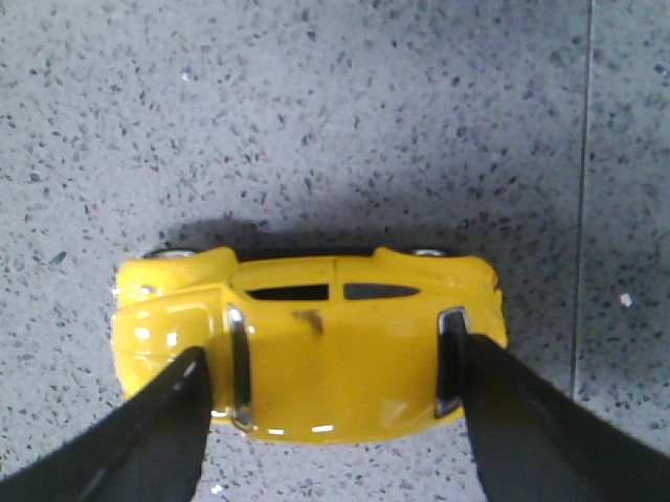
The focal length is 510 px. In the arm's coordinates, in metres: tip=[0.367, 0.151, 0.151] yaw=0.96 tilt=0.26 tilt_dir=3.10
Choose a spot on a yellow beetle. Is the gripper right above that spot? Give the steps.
Yellow beetle: at (321, 344)
Spot straight below the gripper: (345, 380)
Gap right in the image ≈ -0.005 m
Gap up in the image ≈ 0.009 m
Image right, in the arm's axes = (cos(yaw), sin(yaw)) = (cos(0.96), sin(0.96)) = (0.574, 0.819)
Image up, in the arm's axes = (-sin(yaw), cos(yaw)) = (-0.819, 0.574)
Move = gap right × image right + gap up × image up = -0.005 × (0.574, 0.819) + 0.009 × (-0.819, 0.574) = (-0.010, 0.001) m
Target = tip + move = (0.367, 0.151) + (-0.010, 0.001) = (0.357, 0.152) m
Distance to move = √((-0.010)² + 0.001²) = 0.010 m
Lined up (within 0.02 m)? 0.010 < 0.02, so yes
